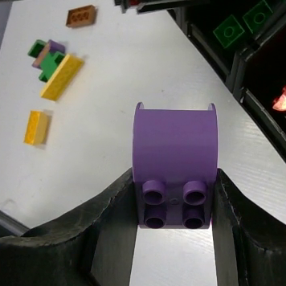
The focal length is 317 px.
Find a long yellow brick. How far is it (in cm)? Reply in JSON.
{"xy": [62, 76], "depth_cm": 55.4}
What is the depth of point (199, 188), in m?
0.125
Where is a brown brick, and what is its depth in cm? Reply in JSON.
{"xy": [82, 17], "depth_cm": 56.4}
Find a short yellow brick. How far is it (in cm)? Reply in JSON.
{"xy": [37, 127], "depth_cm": 56.7}
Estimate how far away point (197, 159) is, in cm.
12.5
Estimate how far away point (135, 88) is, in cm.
48.4
